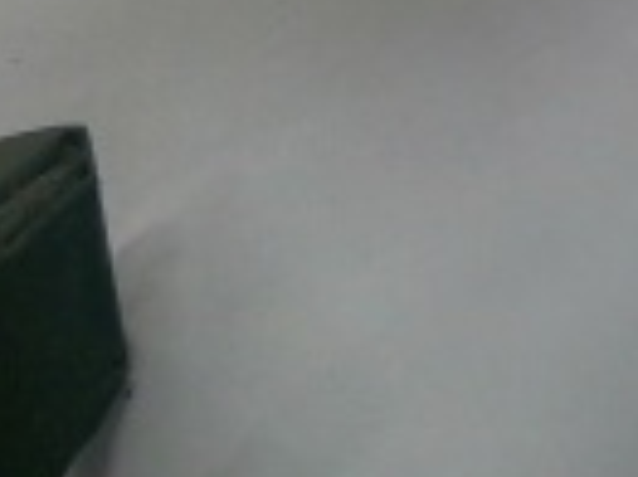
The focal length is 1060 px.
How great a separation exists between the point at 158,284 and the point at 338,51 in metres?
0.029

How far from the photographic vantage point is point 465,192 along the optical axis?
0.103 metres

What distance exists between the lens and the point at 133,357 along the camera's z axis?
102 millimetres

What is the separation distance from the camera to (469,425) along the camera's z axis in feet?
0.309

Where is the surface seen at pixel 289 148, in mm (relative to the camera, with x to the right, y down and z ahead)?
(-2, -9, 107)

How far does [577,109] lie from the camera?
0.341ft

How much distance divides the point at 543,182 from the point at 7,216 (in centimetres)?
4.8

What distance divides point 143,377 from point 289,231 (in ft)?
0.061

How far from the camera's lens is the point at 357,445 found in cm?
9.6

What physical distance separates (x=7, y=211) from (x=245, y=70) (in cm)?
3.9

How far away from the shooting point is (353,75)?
0.109 metres

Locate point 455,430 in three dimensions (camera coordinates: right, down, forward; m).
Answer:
(0.012, 0.017, 0.094)

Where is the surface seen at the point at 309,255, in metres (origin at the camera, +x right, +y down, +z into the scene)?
(0.000, 0.002, 0.103)

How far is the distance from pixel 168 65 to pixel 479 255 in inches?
1.50

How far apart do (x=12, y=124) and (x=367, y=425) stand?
0.047 meters

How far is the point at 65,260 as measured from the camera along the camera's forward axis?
0.084 metres

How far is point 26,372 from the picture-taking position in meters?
0.080

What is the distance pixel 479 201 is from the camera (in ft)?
0.335
